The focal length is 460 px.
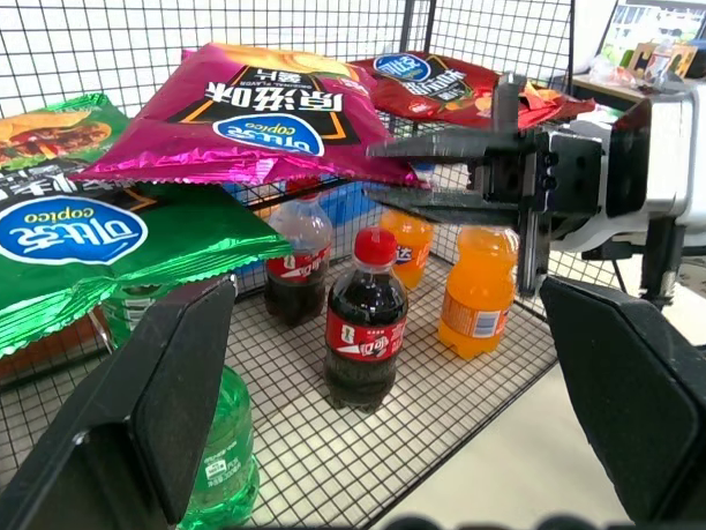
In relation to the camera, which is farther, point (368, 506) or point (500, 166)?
point (368, 506)

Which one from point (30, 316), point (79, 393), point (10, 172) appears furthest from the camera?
point (10, 172)

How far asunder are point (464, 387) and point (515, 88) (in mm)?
272

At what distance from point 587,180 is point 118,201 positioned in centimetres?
20.2

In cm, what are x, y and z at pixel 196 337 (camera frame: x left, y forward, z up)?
(2.7, 7.9, -1.3)

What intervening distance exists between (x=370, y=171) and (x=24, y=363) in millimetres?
357

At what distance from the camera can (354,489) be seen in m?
0.323

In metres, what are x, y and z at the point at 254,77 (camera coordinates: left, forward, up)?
(0.053, 0.247, 0.102)

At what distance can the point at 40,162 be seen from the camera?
21.2 centimetres

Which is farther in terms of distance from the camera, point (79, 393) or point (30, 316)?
point (30, 316)

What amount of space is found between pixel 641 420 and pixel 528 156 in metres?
0.151

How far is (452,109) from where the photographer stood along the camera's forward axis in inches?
13.44

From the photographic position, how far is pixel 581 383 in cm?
8.7

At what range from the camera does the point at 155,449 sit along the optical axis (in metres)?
0.063

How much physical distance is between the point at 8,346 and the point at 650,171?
21.3 centimetres

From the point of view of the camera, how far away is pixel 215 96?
22.5 centimetres

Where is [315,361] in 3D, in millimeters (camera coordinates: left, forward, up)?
(35, 423, -90)

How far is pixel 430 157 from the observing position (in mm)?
207

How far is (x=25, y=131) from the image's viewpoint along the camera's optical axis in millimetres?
238

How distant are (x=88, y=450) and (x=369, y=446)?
32.4 cm

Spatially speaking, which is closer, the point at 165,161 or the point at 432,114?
the point at 165,161

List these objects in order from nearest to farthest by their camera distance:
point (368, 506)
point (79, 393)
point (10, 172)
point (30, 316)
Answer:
point (79, 393) < point (30, 316) < point (10, 172) < point (368, 506)

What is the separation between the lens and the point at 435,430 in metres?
0.369
